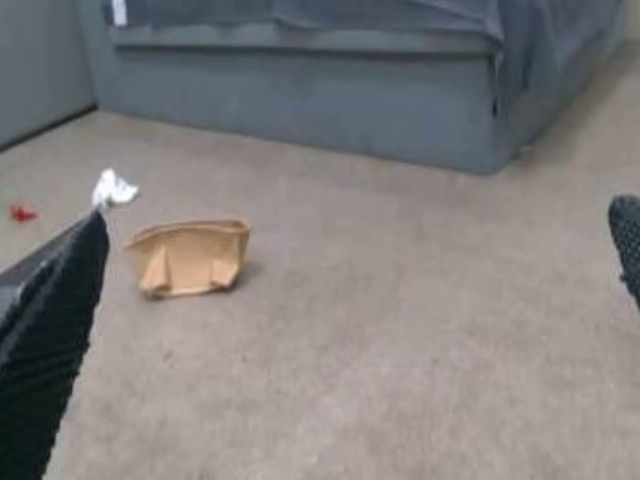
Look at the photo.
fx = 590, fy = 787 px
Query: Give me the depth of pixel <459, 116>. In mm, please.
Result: It's roughly 1037 mm from the lens.
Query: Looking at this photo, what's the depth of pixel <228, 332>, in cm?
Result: Roughly 76.7 cm.
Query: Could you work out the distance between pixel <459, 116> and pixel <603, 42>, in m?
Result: Around 0.670 m.
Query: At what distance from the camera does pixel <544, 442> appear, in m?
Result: 0.543 m from the camera.
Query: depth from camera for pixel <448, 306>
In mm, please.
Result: 734 mm or so.
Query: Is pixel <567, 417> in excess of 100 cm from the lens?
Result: no
